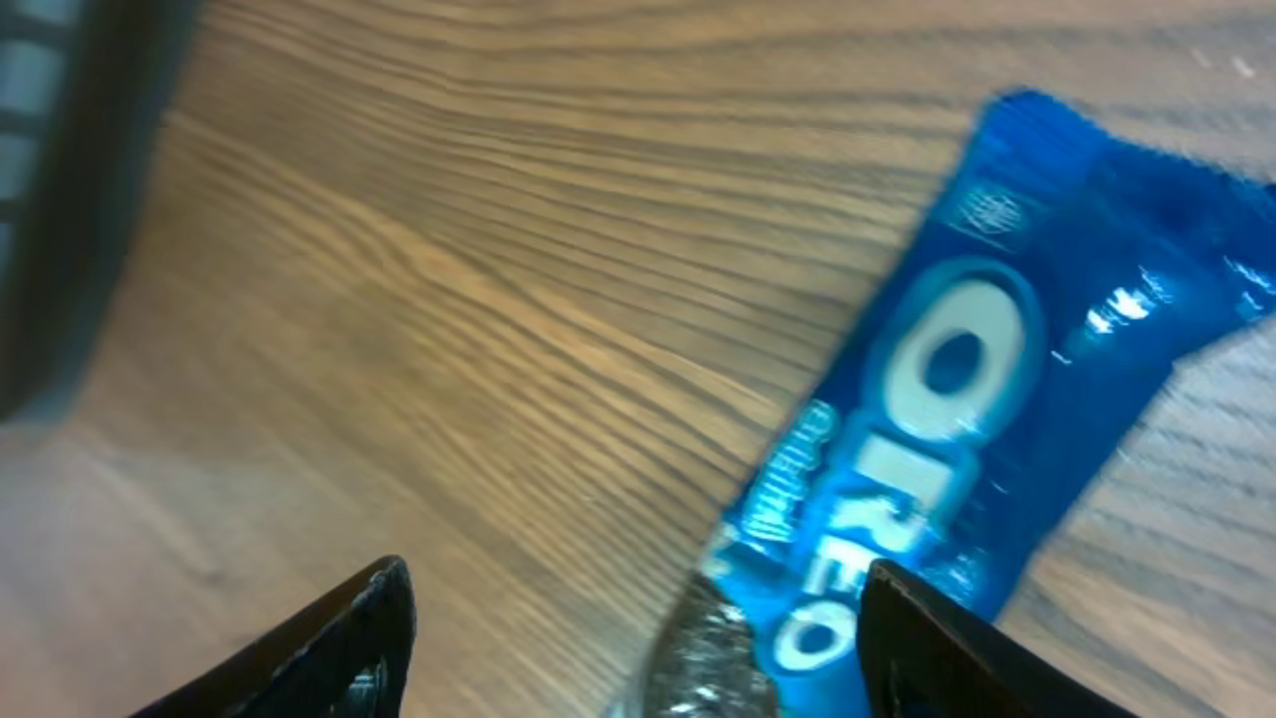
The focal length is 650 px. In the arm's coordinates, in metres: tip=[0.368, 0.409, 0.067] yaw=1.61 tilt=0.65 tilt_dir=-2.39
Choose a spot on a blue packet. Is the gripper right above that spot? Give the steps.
Blue packet: pixel (1087, 262)
Spot straight below the gripper: (764, 509)
Gap right in the image ~ 0.067 m
Gap up in the image ~ 0.054 m
Image right, in the arm's axes = (cos(yaw), sin(yaw)) = (cos(1.61), sin(1.61)) = (-0.039, 0.999)
Image up, in the arm's axes = (-sin(yaw), cos(yaw)) = (-0.999, -0.039)
Move = gap right * image right + gap up * image up = 0.067 * (-0.039, 0.999) + 0.054 * (-0.999, -0.039) = (-0.057, 0.065) m
Goal = tip + move = (0.368, 0.409) + (-0.057, 0.065) = (0.311, 0.474) m
Distance to move = sqrt((-0.057)**2 + 0.065**2) = 0.086 m
Lined up (within 0.02 m)? 0.086 >= 0.02, so no
